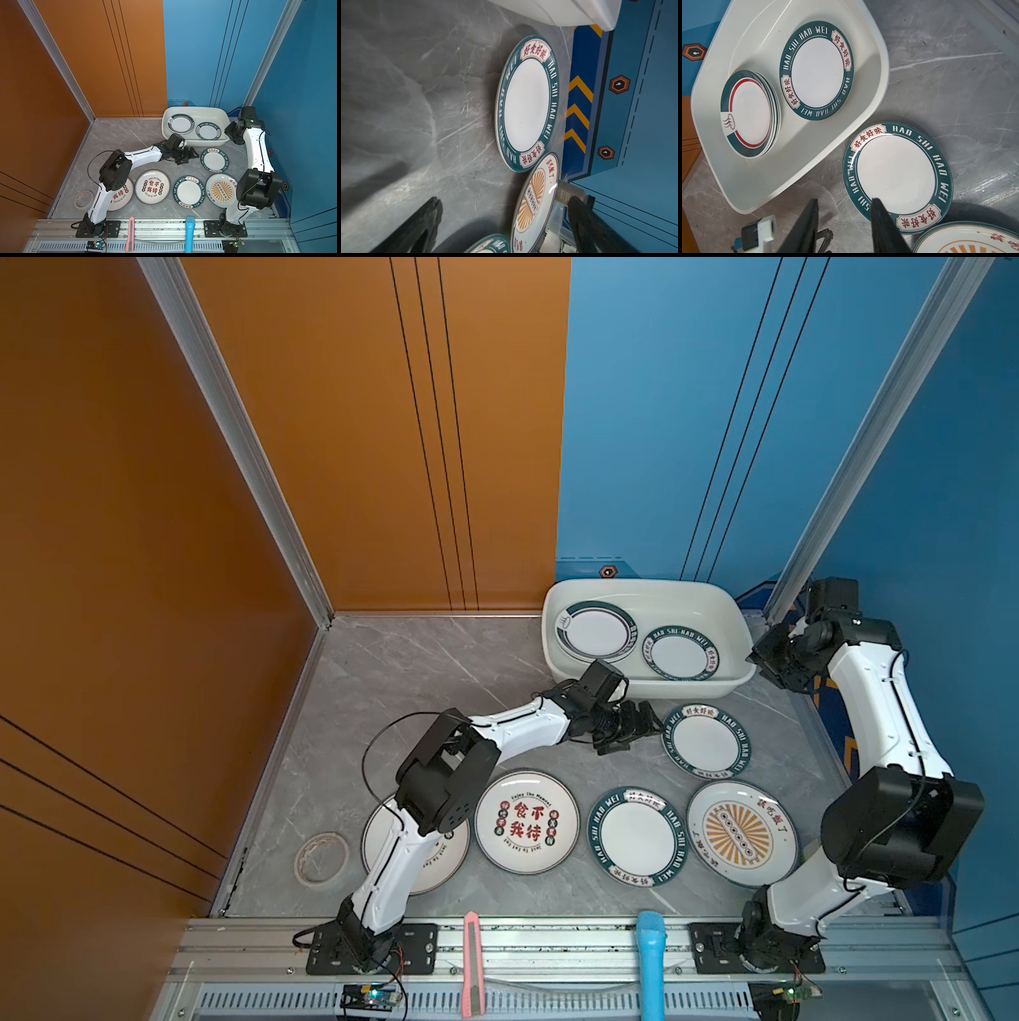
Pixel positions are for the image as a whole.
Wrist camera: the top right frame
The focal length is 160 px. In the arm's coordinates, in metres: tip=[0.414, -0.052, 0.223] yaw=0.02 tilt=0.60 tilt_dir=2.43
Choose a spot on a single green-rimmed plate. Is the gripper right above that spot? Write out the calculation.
Single green-rimmed plate: pixel (817, 71)
Spot straight below the gripper: (896, 138)
Error right in the image: about -0.159 m
Error up in the image: about 0.115 m
Image right, in the arm's axes = (cos(yaw), sin(yaw)) = (cos(0.02), sin(0.02)) = (1.000, 0.020)
Image up, in the arm's axes = (-sin(yaw), cos(yaw)) = (-0.020, 1.000)
Move = error right * image right + error up * image up = -0.159 * (1.000, 0.020) + 0.115 * (-0.020, 1.000) = (-0.161, 0.112) m
Target = tip + move = (0.414, -0.052) + (-0.161, 0.112) = (0.253, 0.060) m
Length of the move = sqrt((-0.161)^2 + 0.112^2) = 0.196 m
Lined up (within 0.02 m)? 0.196 >= 0.02, so no
